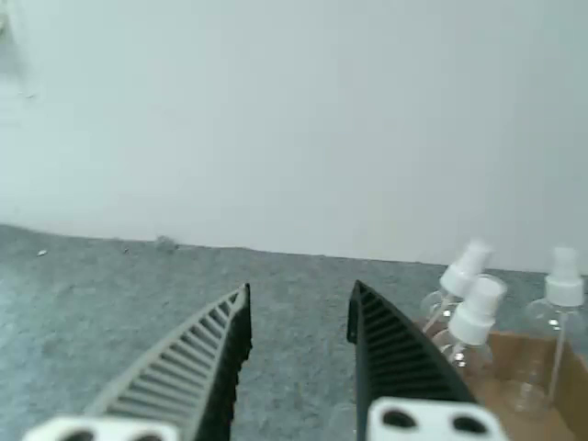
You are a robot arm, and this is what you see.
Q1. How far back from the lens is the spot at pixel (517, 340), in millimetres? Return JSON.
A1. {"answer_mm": 349}

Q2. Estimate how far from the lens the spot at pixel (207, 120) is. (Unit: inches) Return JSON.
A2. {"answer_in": 19.0}

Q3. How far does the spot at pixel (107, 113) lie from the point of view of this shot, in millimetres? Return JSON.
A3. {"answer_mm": 485}

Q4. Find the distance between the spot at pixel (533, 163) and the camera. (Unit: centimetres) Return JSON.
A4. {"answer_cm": 48.3}

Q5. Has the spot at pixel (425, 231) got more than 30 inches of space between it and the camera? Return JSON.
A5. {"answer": false}

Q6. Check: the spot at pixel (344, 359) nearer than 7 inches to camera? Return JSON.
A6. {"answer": false}

